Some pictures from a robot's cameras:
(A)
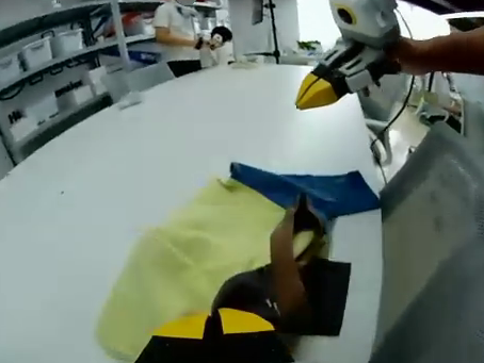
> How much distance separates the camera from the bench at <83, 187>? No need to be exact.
40 cm.
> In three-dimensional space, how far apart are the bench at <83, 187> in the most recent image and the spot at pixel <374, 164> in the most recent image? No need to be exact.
Looks like 61 cm.
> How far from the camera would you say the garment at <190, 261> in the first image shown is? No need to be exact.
23 cm from the camera.
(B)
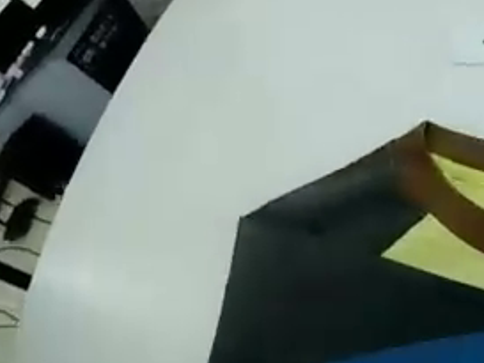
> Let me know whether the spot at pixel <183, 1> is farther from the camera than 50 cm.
yes
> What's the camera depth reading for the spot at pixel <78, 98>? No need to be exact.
Its depth is about 192 cm.
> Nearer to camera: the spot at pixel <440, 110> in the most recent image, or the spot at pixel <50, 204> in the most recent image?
The spot at pixel <440, 110> in the most recent image, by the look of it.
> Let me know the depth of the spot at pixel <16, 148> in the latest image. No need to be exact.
That's 215 cm.
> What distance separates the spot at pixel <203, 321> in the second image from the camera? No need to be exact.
That's 22 cm.
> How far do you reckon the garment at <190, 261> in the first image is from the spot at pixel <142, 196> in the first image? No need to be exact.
They're about 18 cm apart.
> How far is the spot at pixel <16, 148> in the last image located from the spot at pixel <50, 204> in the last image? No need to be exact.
Close to 55 cm.
